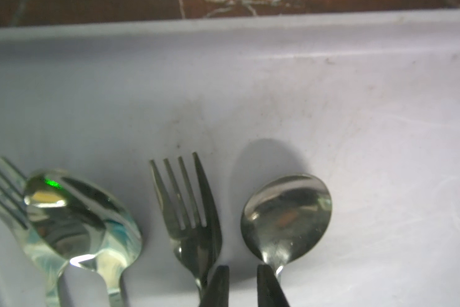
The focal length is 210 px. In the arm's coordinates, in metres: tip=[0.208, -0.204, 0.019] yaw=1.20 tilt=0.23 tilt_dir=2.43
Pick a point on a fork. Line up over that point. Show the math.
Fork: pixel (195, 242)
Going straight down, the gripper lands at: (241, 266)
Offset right in the picture ≈ -0.021 m
Offset up in the picture ≈ 0.015 m
Picture right, in the arm's axes = (cos(yaw), sin(yaw)) = (cos(1.20), sin(1.20)) = (0.362, 0.932)
Picture up, in the arm's axes = (-sin(yaw), cos(yaw)) = (-0.932, 0.362)
Move = offset right × picture right + offset up × picture up = -0.021 × (0.362, 0.932) + 0.015 × (-0.932, 0.362) = (-0.022, -0.014) m
Target = tip + move = (0.208, -0.204) + (-0.022, -0.014) = (0.186, -0.218) m
Distance to move = √((-0.022)² + (-0.014)²) = 0.026 m
Already lined up (within 0.02 m)? 0.026 ≥ 0.02, so no
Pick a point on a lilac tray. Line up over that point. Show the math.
Lilac tray: pixel (364, 99)
Going straight down, the gripper lands at: (241, 266)
Offset right in the picture ≈ 0.048 m
Offset up in the picture ≈ 0.071 m
Picture right, in the arm's axes = (cos(yaw), sin(yaw)) = (cos(1.20), sin(1.20)) = (0.362, 0.932)
Picture up, in the arm's axes = (-sin(yaw), cos(yaw)) = (-0.932, 0.362)
Move = offset right × picture right + offset up × picture up = 0.048 × (0.362, 0.932) + 0.071 × (-0.932, 0.362) = (-0.049, 0.070) m
Target = tip + move = (0.208, -0.204) + (-0.049, 0.070) = (0.159, -0.134) m
Distance to move = √((-0.049)² + 0.070²) = 0.085 m
Already lined up (within 0.02 m)? 0.085 ≥ 0.02, so no
